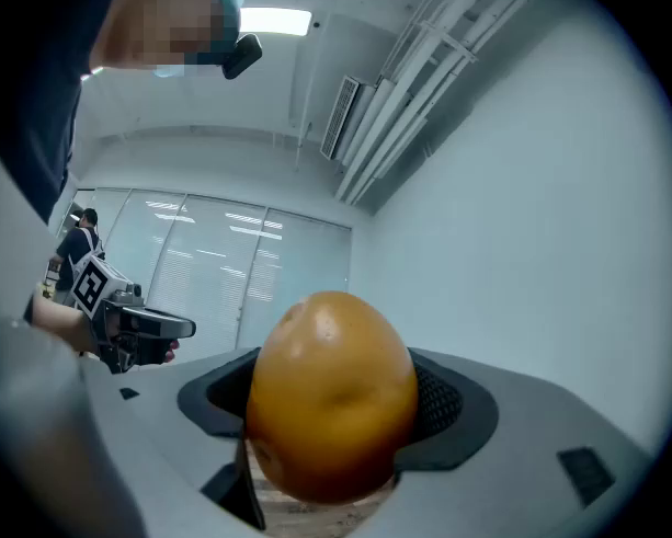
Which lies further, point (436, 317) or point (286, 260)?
point (286, 260)

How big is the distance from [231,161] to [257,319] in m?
2.241

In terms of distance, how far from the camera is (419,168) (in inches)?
57.26

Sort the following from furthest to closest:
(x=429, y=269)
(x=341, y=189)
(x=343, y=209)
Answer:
(x=343, y=209) → (x=341, y=189) → (x=429, y=269)

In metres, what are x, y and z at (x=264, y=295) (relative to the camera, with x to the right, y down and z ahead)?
(-0.777, 0.288, 1.713)

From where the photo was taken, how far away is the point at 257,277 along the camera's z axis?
173.3 centimetres

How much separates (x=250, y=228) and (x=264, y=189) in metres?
0.619

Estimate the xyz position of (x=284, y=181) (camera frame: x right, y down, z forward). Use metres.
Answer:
(-0.722, -1.234, 2.113)

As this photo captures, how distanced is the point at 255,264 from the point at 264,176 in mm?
1276

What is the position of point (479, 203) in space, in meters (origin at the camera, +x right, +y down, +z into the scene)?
(0.905, -0.414, 0.812)

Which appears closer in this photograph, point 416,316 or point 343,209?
point 416,316

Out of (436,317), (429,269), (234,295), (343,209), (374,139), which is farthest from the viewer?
(343,209)

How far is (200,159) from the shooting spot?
5.871 feet

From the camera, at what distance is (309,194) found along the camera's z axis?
2.185 metres

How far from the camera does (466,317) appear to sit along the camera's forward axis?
2.614ft

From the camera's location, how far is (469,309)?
0.789m

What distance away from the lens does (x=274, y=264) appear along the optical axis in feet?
5.988

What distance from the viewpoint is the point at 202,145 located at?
6.028 feet

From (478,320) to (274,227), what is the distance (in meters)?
2.105

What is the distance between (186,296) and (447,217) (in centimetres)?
259.8

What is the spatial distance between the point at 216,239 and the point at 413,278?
6.991ft

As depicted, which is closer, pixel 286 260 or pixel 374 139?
pixel 374 139

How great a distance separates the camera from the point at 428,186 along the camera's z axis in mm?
1308
